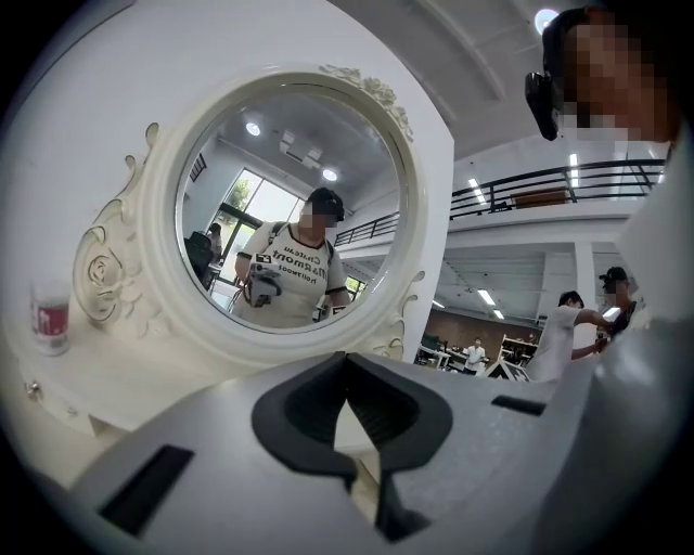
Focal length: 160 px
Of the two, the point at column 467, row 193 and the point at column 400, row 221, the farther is the point at column 467, row 193.
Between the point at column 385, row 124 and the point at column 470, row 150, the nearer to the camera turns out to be the point at column 385, row 124.
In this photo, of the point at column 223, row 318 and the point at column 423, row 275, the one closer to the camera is the point at column 223, row 318.
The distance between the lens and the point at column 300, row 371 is eight centimetres.
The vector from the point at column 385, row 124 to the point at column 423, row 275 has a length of forty-one centimetres.
